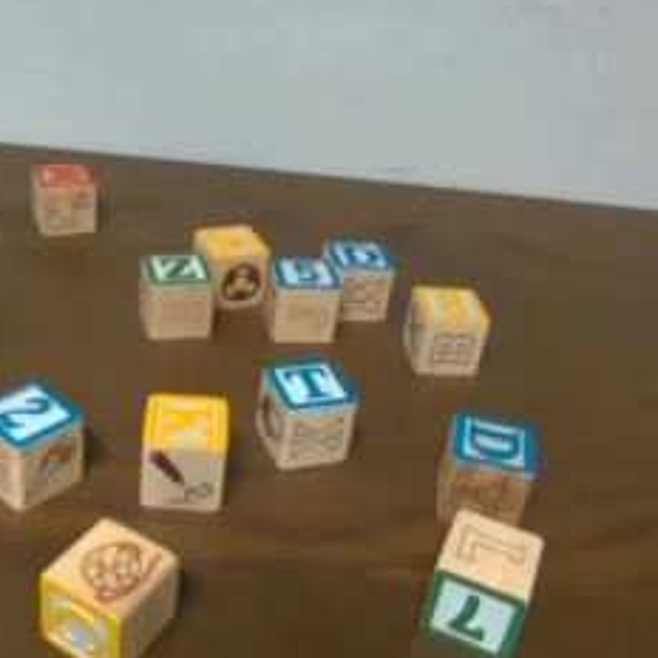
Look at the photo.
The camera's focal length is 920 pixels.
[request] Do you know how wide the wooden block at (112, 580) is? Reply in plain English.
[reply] Side to side, the width of the wooden block at (112, 580) is about 3.7 cm.
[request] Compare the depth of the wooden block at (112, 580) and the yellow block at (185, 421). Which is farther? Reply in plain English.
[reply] Given the wooden block at (112, 580) and the yellow block at (185, 421), the farther one from the lens is the yellow block.
